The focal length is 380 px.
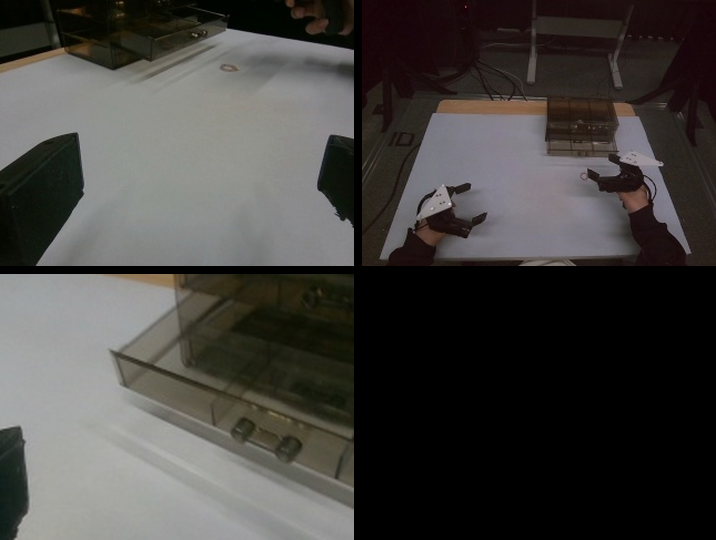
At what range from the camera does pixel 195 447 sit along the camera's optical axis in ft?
0.837

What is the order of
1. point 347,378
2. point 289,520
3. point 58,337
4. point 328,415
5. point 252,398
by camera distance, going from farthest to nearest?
point 58,337
point 252,398
point 328,415
point 347,378
point 289,520

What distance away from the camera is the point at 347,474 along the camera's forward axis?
0.591ft

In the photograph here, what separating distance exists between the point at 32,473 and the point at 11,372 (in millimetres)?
139

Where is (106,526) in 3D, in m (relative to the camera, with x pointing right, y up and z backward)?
(-0.040, -0.069, -0.212)

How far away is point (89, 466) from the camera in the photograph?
250mm

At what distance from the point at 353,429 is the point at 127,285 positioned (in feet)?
1.115

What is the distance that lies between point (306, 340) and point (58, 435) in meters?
0.183

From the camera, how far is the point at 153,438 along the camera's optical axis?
26.5 cm

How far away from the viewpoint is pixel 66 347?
37.4cm

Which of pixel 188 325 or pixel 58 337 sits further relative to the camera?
pixel 58 337

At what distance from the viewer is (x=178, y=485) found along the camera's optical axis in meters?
0.231

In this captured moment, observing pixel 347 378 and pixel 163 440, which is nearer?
pixel 347 378

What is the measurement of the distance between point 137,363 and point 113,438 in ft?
0.213

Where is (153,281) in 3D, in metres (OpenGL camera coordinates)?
(-0.030, 0.158, -0.483)

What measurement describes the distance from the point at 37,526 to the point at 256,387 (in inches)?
7.12

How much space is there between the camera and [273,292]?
0.237 meters

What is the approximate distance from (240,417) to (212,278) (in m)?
0.109

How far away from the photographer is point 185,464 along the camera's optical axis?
0.244 m

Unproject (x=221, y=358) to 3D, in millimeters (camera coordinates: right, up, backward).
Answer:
(34, 38, -297)

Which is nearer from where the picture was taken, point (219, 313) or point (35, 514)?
point (35, 514)

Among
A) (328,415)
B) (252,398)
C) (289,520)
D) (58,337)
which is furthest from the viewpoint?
(58,337)

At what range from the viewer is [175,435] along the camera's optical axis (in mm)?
266
